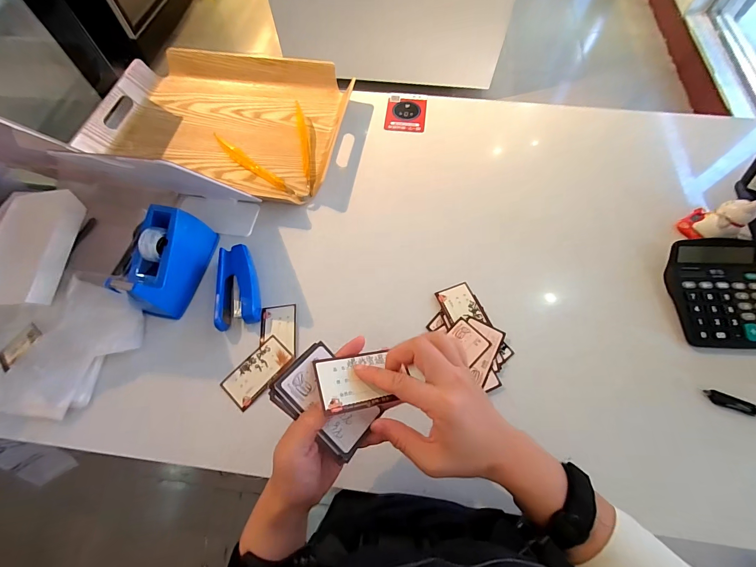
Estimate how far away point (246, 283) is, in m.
0.454
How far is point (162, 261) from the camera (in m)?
0.421
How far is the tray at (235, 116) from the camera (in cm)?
59.6
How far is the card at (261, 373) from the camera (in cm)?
43.3
